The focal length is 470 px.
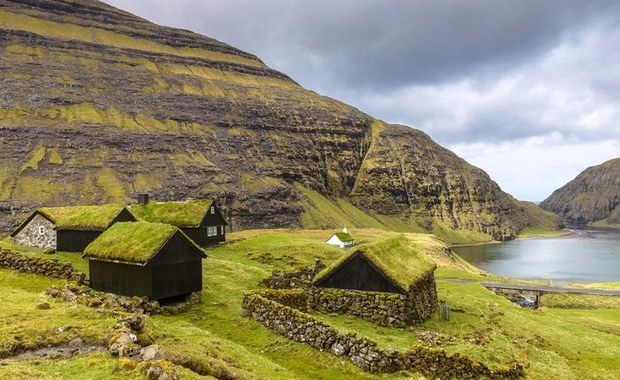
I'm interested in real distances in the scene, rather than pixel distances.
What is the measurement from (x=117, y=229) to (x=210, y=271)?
11438mm

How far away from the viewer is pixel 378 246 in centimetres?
3491

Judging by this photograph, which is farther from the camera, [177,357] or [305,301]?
[305,301]

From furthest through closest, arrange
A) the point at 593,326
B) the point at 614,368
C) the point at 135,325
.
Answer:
the point at 593,326
the point at 614,368
the point at 135,325

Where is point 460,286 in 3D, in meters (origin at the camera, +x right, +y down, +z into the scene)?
(19.89, 12.75, 62.16)

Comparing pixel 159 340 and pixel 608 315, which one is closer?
pixel 159 340

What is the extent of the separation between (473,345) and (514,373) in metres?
3.18

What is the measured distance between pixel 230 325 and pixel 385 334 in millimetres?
9472

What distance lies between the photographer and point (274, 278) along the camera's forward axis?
4412 cm

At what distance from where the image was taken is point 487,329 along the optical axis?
111 feet

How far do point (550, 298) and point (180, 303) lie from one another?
50310mm

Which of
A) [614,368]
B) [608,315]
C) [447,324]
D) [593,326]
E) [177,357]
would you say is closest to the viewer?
[177,357]

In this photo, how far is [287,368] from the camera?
22.5 metres

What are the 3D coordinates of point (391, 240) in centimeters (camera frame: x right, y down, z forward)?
(664, 411, 3831)

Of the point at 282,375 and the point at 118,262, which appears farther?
the point at 118,262

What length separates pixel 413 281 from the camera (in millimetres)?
32938

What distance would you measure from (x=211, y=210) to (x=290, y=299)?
38937 millimetres

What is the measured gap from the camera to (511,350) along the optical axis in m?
28.6

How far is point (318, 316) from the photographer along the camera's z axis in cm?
3172

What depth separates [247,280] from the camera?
1695 inches

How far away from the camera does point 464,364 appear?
890 inches

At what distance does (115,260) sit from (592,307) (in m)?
55.6

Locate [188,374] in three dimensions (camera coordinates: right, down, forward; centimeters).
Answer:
(-391, 593, 1512)
